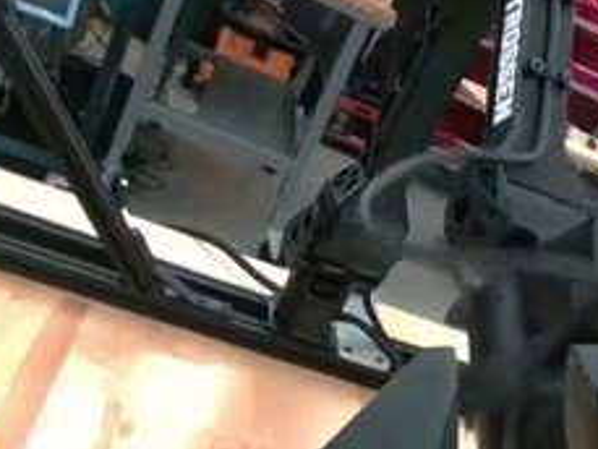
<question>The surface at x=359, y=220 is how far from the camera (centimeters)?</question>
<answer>68 cm, roughly.</answer>
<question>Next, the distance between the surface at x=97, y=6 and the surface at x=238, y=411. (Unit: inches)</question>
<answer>Roughly 94 in in a straight line.</answer>
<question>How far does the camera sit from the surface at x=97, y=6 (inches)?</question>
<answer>110 in or so.</answer>
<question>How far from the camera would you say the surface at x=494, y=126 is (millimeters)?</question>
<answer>It's roughly 494 mm from the lens.</answer>
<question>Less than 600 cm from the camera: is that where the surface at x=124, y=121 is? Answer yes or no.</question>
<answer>yes</answer>
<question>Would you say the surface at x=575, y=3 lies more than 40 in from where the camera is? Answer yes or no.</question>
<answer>no</answer>
